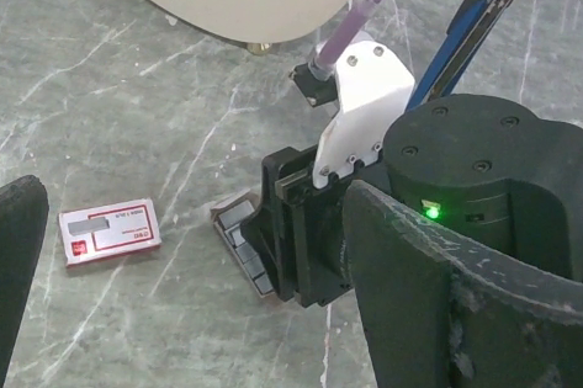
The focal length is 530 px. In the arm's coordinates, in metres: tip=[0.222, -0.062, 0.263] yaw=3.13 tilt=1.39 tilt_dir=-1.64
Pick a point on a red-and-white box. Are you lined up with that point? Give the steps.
Red-and-white box: at (112, 229)
Where the gripper would land if it went straight down: (89, 319)
Error right in the image ~ 0.008 m
Error up in the image ~ 0.060 m
Image right, in the arm's axes = (cos(yaw), sin(yaw)) = (cos(3.13), sin(3.13)) = (-1.000, 0.012)
Image up, in the arm's axes = (-sin(yaw), cos(yaw)) = (-0.012, -1.000)
Move = error right * image right + error up * image up = 0.008 * (-1.000, 0.012) + 0.060 * (-0.012, -1.000) = (-0.009, -0.060) m
Target = tip + move = (0.222, -0.062) + (-0.009, -0.060) = (0.213, -0.122) m
Distance to move = sqrt((-0.009)**2 + (-0.060)**2) = 0.061 m
Lined up (within 0.02 m)? 0.061 >= 0.02, so no
